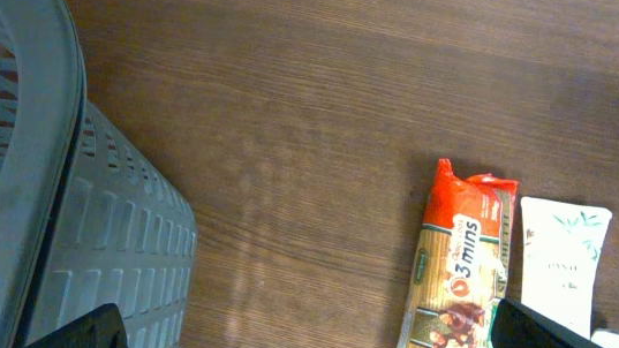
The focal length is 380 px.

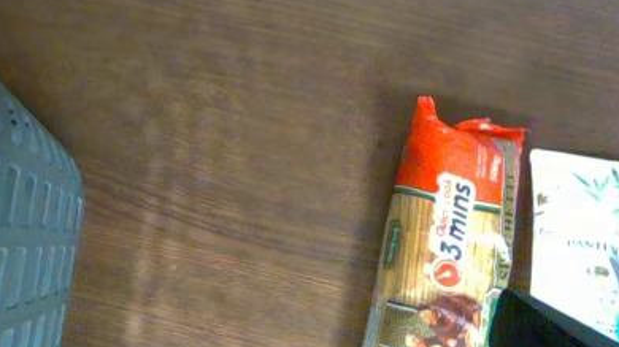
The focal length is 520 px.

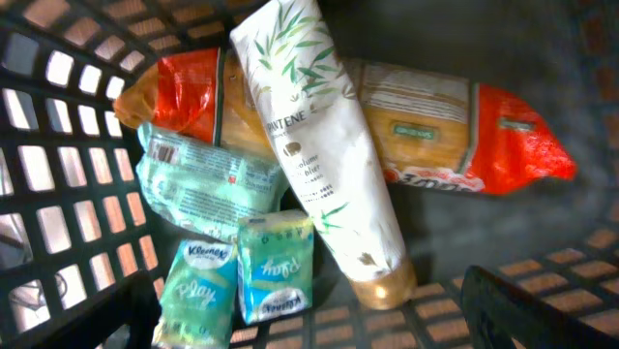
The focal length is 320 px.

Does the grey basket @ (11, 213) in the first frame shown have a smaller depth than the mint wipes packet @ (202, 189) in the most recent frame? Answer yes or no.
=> Yes.
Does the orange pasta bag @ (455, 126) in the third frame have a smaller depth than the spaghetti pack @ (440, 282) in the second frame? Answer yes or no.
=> Yes.
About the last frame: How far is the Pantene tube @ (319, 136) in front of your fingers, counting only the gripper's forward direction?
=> Approx. 0.116 m.
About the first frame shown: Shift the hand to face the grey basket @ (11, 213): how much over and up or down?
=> 0.092 m to the left and 0.016 m up.
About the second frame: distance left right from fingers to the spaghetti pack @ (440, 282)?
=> 0.126 m to the right.
